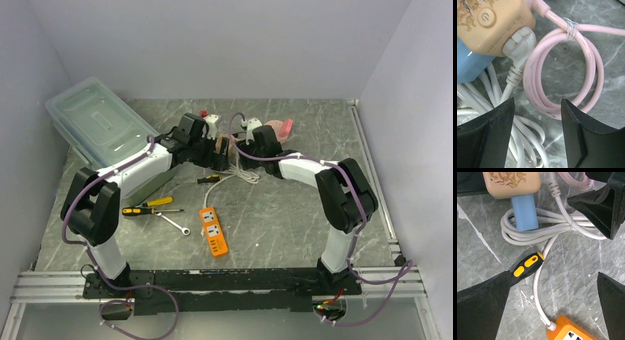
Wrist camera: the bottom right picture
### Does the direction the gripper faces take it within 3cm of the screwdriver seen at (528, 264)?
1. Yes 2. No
2

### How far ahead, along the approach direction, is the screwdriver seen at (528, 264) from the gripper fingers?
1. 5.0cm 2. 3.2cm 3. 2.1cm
1

